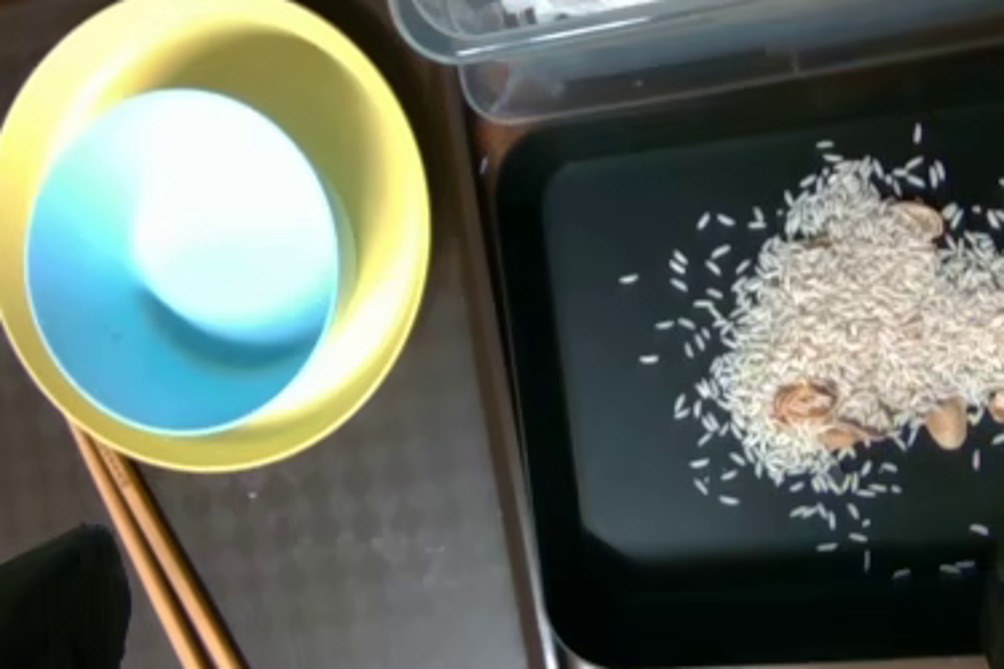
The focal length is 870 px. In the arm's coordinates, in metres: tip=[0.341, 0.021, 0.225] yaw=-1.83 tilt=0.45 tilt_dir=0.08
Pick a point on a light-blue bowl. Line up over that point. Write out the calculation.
Light-blue bowl: at (186, 250)
Where the gripper would land: (646, 375)
Gap right in the image ~ -0.184 m
Gap up in the image ~ 0.047 m
Image right, in the arm's axes = (cos(yaw), sin(yaw)) = (cos(-1.83), sin(-1.83)) = (-0.256, -0.967)
Image up, in the arm's axes = (-sin(yaw), cos(yaw)) = (0.967, -0.256)
Move = gap right * image right + gap up * image up = -0.184 * (-0.256, -0.967) + 0.047 * (0.967, -0.256) = (0.093, 0.166) m
Goal = tip + move = (0.341, 0.021) + (0.093, 0.166) = (0.434, 0.187) m
Distance to move = sqrt(0.093**2 + 0.166**2) = 0.190 m
Already lined up (within 0.02 m)? 0.190 >= 0.02, so no
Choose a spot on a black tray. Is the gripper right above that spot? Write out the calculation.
Black tray: at (692, 584)
Where the gripper would land: (646, 375)
Gap right in the image ~ 0.017 m
Gap up in the image ~ -0.079 m
Image right, in the arm's axes = (cos(yaw), sin(yaw)) = (cos(-1.83), sin(-1.83)) = (-0.256, -0.967)
Image up, in the arm's axes = (-sin(yaw), cos(yaw)) = (0.967, -0.256)
Move = gap right * image right + gap up * image up = 0.017 * (-0.256, -0.967) + (-0.079) * (0.967, -0.256) = (-0.081, 0.004) m
Goal = tip + move = (0.341, 0.021) + (-0.081, 0.004) = (0.260, 0.025) m
Distance to move = sqrt((-0.081)**2 + 0.004**2) = 0.081 m
Lined up (within 0.02 m)? 0.081 >= 0.02, so no
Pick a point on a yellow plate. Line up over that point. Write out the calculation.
Yellow plate: at (220, 38)
Where the gripper would land: (646, 375)
Gap right in the image ~ -0.166 m
Gap up in the image ~ 0.129 m
Image right, in the arm's axes = (cos(yaw), sin(yaw)) = (cos(-1.83), sin(-1.83)) = (-0.256, -0.967)
Image up, in the arm's axes = (-sin(yaw), cos(yaw)) = (0.967, -0.256)
Move = gap right * image right + gap up * image up = -0.166 * (-0.256, -0.967) + 0.129 * (0.967, -0.256) = (0.167, 0.127) m
Goal = tip + move = (0.341, 0.021) + (0.167, 0.127) = (0.508, 0.148) m
Distance to move = sqrt(0.167**2 + 0.127**2) = 0.210 m
Already lined up (within 0.02 m)? 0.210 >= 0.02, so no
